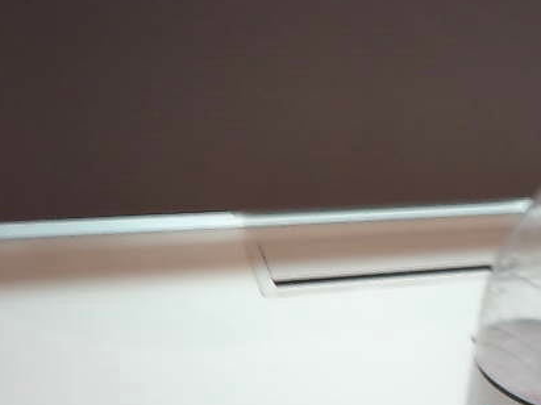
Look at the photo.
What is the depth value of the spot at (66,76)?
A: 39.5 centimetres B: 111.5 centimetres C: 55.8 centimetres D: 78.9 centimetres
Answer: C
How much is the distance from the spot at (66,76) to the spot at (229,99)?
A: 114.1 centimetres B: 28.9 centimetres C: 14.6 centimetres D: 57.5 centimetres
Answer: C
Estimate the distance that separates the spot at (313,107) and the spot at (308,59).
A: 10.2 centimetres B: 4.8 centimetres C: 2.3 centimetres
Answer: B
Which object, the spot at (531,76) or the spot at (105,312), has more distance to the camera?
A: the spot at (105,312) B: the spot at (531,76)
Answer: B
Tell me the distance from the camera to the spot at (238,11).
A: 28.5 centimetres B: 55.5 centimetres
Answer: B
